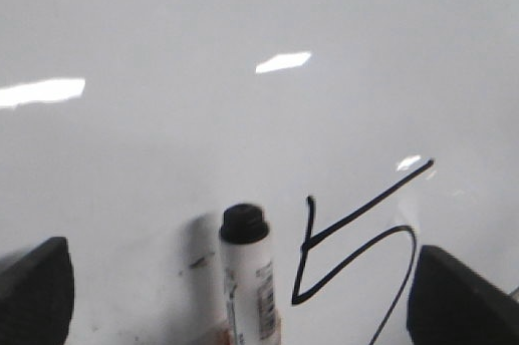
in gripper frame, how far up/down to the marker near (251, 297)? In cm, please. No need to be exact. down: 4 centimetres
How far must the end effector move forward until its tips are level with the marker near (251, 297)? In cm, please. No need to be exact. about 4 centimetres
